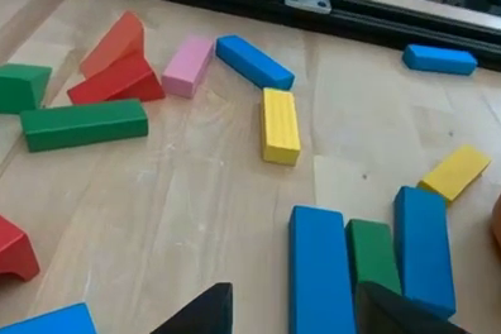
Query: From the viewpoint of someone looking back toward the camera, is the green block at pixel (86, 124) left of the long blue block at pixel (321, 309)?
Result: no
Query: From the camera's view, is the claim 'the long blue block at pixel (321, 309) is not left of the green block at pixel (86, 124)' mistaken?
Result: no
